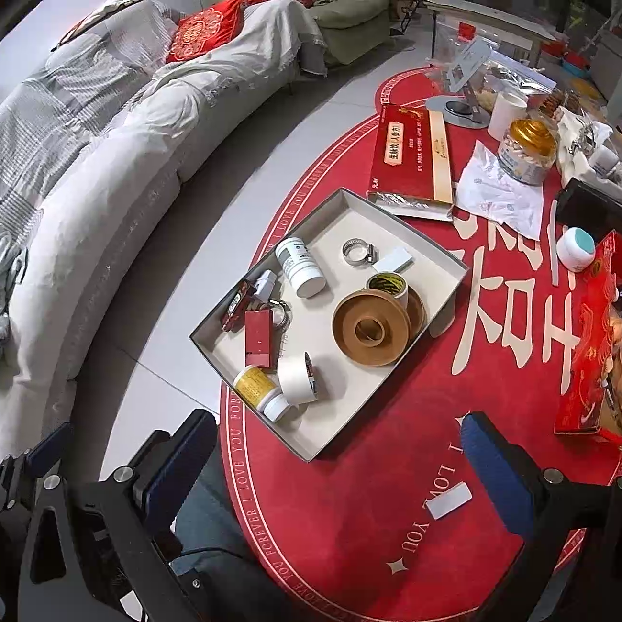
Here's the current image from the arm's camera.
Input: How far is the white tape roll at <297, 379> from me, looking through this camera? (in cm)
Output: 27.4 cm
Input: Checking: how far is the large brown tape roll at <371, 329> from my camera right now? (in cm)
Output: 29.9 cm
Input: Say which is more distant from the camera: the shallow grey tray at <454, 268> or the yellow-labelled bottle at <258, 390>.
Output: the shallow grey tray
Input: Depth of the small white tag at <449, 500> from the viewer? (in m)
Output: 0.261 m
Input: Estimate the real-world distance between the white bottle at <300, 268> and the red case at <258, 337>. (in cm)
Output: 9.1 cm
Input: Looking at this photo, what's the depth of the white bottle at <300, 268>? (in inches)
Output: 12.8 in
